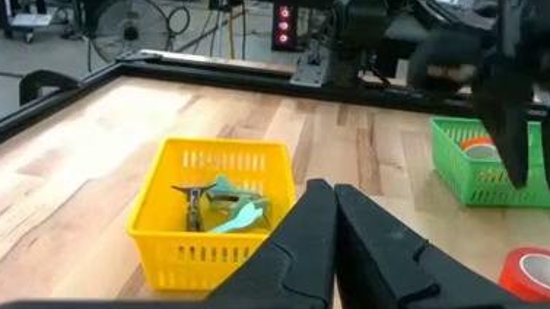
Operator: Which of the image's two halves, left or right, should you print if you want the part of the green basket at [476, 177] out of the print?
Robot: left
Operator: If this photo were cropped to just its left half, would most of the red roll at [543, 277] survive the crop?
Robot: no
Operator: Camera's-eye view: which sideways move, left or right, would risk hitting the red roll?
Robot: right
